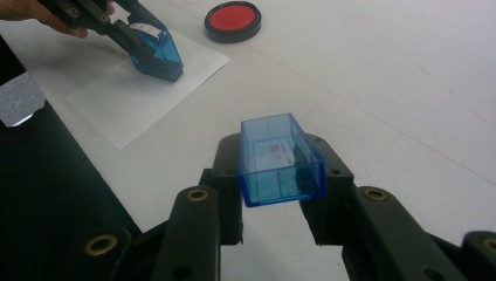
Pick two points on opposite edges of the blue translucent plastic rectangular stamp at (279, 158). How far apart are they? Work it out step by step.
Real span: about 2.5 cm
Endpoints: (239, 164), (318, 153)
Span in pixels = sqrt((318 - 239)^2 + (164 - 153)^2) = 80 px
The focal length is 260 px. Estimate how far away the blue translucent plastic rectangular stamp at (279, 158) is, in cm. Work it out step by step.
Depth = focal length * real span / span in pixels = 260 * 2.5 / 80 = 8.1 cm
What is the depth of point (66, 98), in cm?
26.8
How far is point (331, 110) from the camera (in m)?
0.23
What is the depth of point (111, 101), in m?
0.26
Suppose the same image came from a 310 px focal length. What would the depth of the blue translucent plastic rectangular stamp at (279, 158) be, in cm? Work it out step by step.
Depth = focal length * real span / span in pixels = 310 * 2.5 / 80 = 9.7 cm
